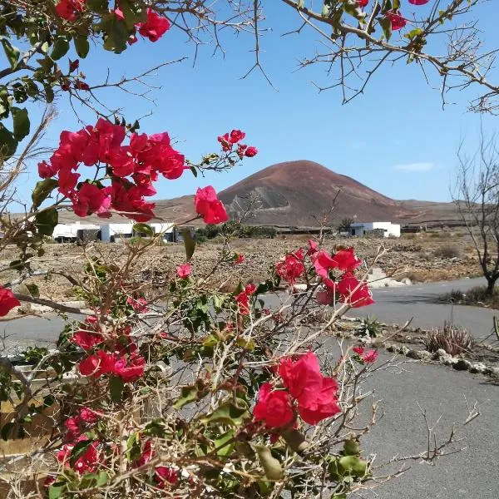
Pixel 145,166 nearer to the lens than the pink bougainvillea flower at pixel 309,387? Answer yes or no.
No
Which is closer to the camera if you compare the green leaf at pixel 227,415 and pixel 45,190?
The green leaf at pixel 227,415
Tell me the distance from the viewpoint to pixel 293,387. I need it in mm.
780 millimeters
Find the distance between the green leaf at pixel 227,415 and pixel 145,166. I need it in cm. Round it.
31 centimeters
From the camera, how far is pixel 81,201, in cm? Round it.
93 centimeters
